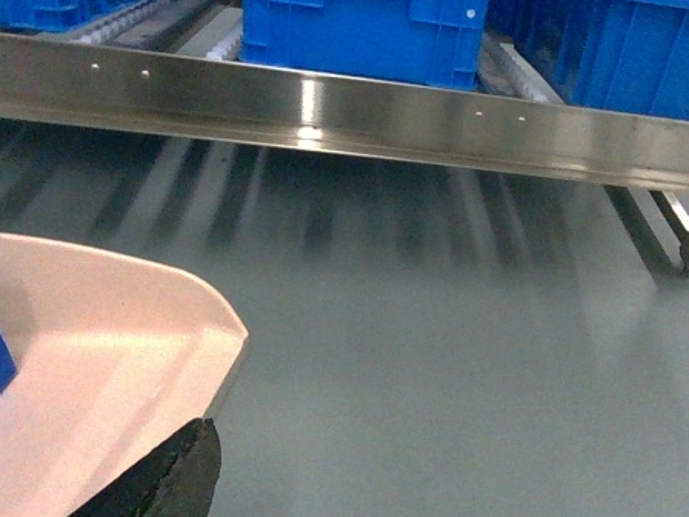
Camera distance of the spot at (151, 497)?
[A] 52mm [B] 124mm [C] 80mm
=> [C]
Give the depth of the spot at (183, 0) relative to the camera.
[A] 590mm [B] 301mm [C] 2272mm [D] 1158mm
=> [D]
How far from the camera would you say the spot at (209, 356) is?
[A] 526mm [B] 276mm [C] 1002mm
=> [B]
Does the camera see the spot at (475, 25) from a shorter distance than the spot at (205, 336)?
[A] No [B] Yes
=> [A]
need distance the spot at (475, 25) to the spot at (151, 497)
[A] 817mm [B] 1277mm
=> [A]
